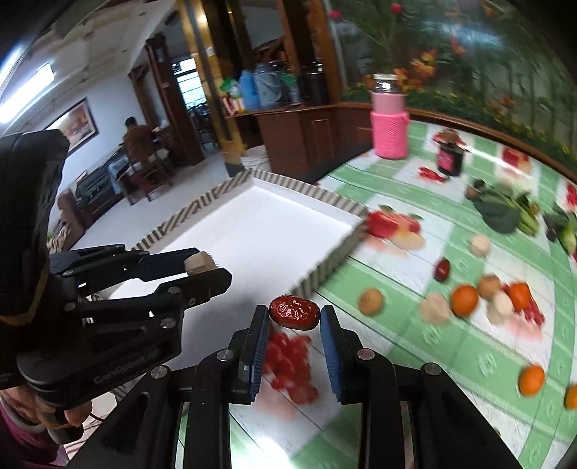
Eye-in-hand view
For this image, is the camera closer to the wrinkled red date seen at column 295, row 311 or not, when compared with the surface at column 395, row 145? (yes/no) Yes.
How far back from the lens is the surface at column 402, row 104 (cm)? Somewhere near 32.3 centimetres.
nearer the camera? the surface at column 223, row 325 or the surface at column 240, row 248 The surface at column 223, row 325 is closer.
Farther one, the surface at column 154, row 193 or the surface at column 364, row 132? The surface at column 154, row 193, by depth.
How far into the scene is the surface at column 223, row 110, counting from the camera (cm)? 164.4 centimetres.
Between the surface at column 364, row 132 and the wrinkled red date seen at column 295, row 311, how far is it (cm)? Around 139.8 centimetres.
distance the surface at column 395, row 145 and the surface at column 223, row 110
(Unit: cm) Straight line: 186.9 centimetres.
